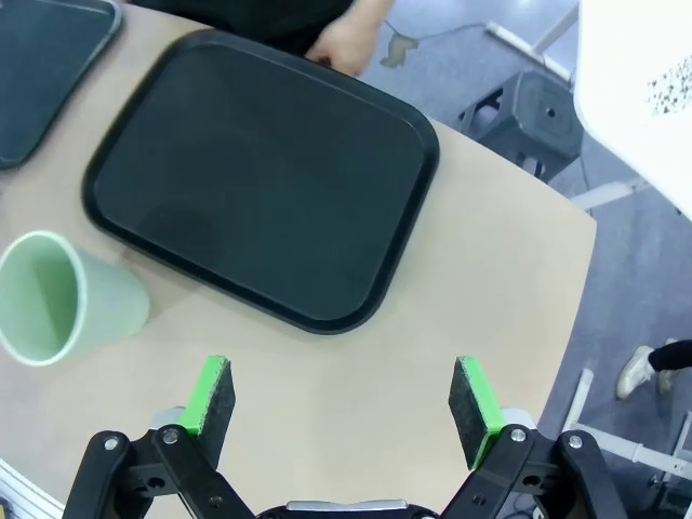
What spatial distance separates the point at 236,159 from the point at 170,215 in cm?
8.9

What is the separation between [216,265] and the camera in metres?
0.369

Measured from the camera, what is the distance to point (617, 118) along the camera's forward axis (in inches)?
19.53

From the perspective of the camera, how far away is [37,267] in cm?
23.5

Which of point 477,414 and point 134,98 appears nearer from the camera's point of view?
point 477,414

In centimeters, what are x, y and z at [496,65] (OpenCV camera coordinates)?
(68.6, -93.0, 154.5)

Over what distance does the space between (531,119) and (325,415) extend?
1.021 metres

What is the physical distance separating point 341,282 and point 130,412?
259 millimetres

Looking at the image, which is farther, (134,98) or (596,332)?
(596,332)

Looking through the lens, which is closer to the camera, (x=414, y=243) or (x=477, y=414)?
(x=477, y=414)

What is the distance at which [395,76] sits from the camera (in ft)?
4.785

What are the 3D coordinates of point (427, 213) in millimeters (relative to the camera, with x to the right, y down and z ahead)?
(86, -58, 412)

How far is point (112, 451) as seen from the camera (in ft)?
0.256

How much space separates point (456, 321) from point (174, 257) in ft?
0.976

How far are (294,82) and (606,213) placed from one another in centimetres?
159.0

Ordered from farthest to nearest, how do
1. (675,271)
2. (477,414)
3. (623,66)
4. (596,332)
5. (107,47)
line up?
(675,271) → (596,332) → (623,66) → (107,47) → (477,414)

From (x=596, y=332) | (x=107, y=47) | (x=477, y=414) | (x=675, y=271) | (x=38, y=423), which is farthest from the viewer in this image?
(x=675, y=271)

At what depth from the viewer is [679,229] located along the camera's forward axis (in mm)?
1542

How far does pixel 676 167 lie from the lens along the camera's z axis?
512mm

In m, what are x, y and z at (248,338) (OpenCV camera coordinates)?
(-0.097, 0.069, 0.370)

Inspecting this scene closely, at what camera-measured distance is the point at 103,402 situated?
338 millimetres

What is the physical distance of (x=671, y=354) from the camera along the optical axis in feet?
3.997

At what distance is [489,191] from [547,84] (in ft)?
2.991
